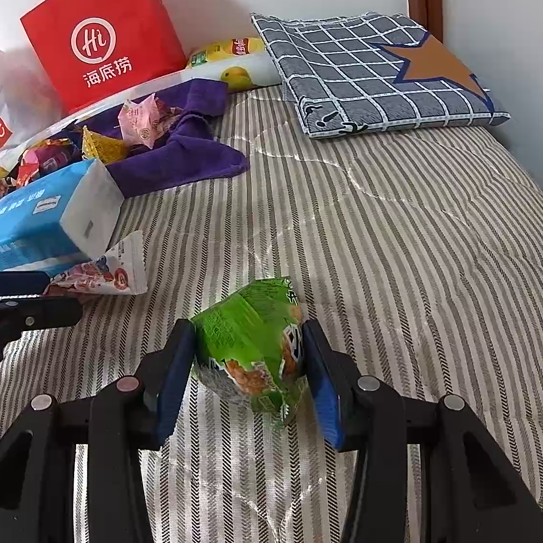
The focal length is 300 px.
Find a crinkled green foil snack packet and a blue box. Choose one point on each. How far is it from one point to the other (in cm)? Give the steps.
Crinkled green foil snack packet: at (250, 340), depth ≈ 9.9 cm
Blue box: at (58, 222), depth ≈ 17.2 cm
Gap in the image plane ≈ 13.7 cm
Depth gap = 17.2 − 9.9 = 7.3 cm
Straight-line distance = √(gap in the image plane² + depth gap²) = √(13.7² + 7.3²) = 15.5 cm
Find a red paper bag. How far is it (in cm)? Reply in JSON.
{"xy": [104, 36], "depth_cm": 33.6}
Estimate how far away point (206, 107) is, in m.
0.316
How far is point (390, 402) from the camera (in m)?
0.065
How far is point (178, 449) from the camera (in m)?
0.122
